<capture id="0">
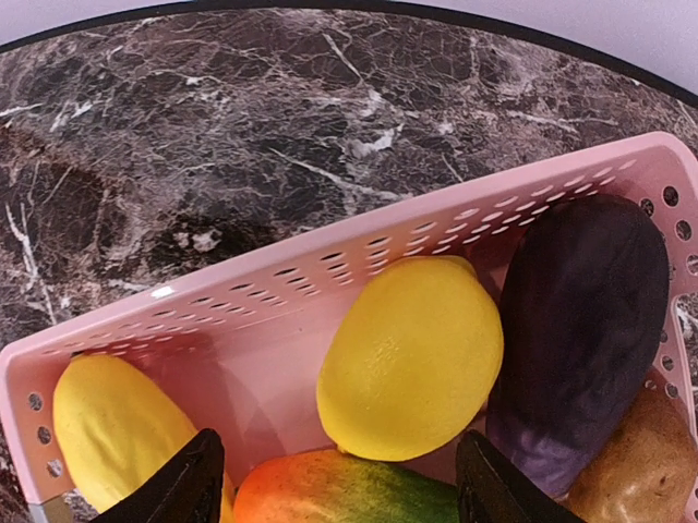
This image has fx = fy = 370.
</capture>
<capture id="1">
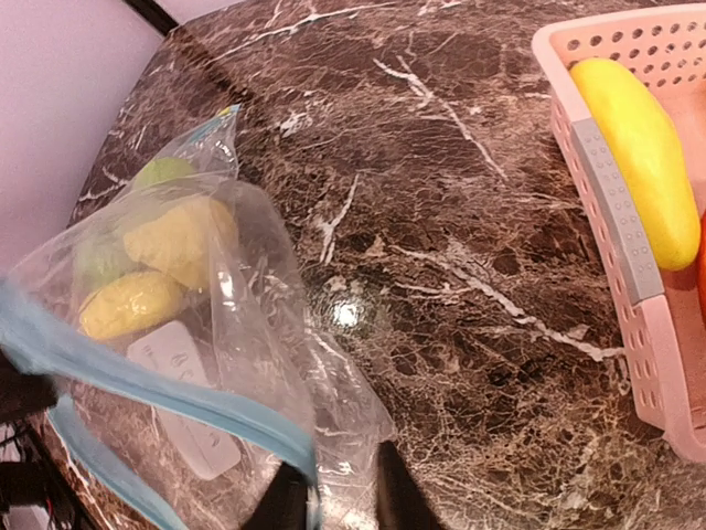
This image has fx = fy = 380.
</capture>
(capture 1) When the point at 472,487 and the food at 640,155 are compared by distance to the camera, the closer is the food at 640,155.
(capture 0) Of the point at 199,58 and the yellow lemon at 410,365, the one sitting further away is the point at 199,58.
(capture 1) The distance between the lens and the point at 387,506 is 6.8 centimeters.
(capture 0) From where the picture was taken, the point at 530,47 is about 19.8 centimeters away.
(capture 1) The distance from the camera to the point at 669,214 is 12.9 centimeters.
